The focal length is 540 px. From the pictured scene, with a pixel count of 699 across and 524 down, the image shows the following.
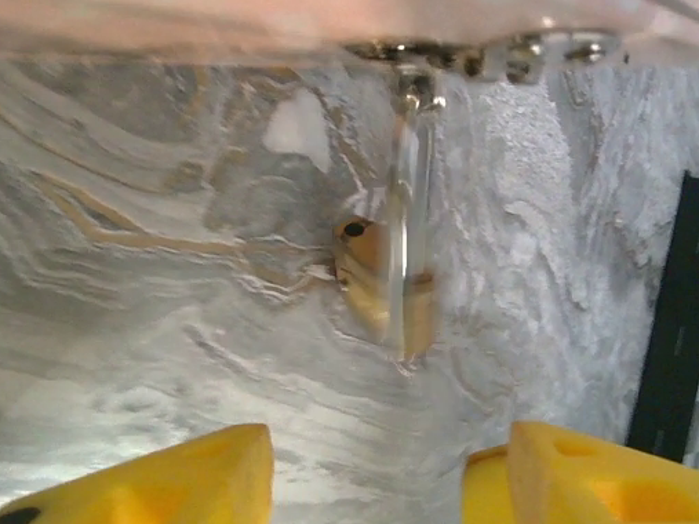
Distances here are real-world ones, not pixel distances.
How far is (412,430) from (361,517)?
1.29 inches

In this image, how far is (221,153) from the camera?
4.65 inches

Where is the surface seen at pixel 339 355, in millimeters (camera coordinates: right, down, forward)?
(-3, 27, 156)

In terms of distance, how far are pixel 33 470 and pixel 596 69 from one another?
0.28 metres

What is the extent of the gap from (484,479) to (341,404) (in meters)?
0.04

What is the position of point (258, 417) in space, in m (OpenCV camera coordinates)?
(-0.023, 0.039, 0.137)

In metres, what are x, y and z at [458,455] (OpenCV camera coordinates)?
(0.044, 0.077, 0.216)

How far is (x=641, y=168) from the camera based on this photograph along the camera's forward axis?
0.34 metres

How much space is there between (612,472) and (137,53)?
0.333 feet

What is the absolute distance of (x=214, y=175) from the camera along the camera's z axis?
0.386 feet

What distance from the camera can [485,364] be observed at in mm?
221

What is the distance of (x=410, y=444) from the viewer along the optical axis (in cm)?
18.9

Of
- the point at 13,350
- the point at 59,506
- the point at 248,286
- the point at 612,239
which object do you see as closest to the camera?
the point at 59,506

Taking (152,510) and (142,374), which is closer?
(152,510)

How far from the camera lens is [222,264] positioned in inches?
4.84

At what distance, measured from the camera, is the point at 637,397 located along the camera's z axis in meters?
0.41

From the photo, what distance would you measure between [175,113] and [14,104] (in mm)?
28

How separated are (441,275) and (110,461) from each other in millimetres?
116

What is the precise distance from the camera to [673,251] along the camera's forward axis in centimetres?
41.3

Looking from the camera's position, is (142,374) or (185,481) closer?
(185,481)

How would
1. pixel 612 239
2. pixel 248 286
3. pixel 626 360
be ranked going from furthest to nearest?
pixel 626 360
pixel 612 239
pixel 248 286

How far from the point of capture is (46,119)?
0.09 meters
